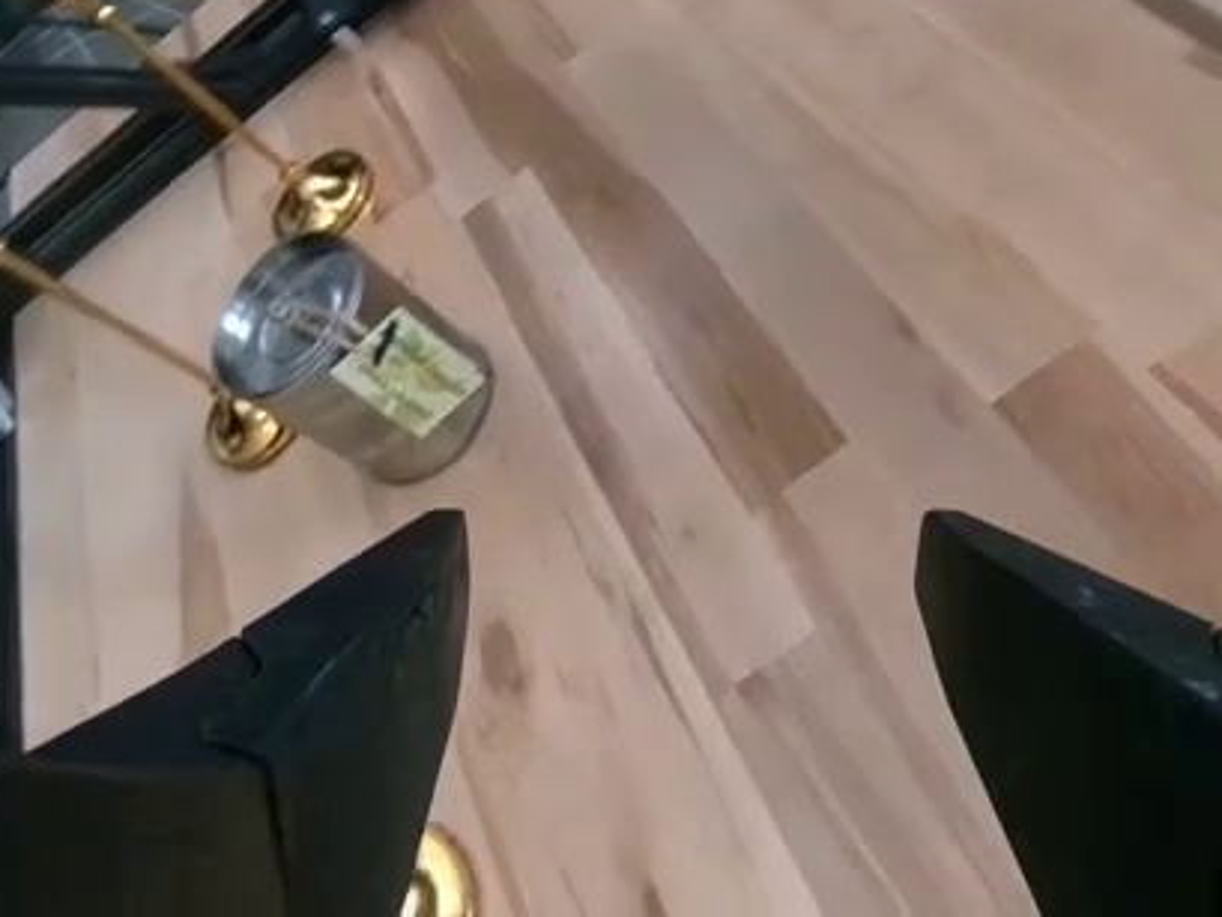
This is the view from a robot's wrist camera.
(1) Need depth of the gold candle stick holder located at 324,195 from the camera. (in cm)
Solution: 55.1 cm
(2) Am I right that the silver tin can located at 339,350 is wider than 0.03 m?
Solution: yep
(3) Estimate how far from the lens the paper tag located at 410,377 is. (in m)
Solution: 0.371 m
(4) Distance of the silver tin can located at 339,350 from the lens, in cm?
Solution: 35.7 cm
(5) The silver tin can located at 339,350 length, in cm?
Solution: 11.1 cm
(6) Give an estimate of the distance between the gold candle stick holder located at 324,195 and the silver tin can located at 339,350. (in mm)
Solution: 225 mm
